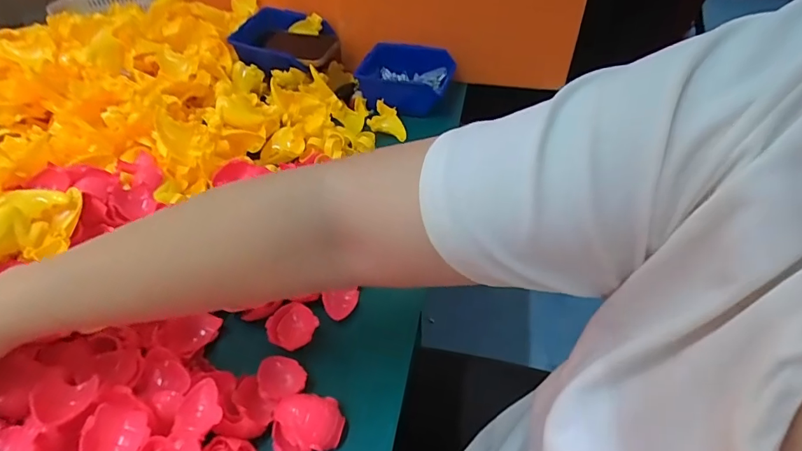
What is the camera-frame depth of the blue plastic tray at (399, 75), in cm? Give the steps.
Edge pixels: (354, 72), (455, 72)
Physical span across the line of sight ≈ 15.6 cm
Apparent span = 455 − 354 = 101 px
Focal length ≈ 470 px
Distance from the camera = focal length × physical span / apparent span = 470 × 15.6 / 101 = 72.6 cm
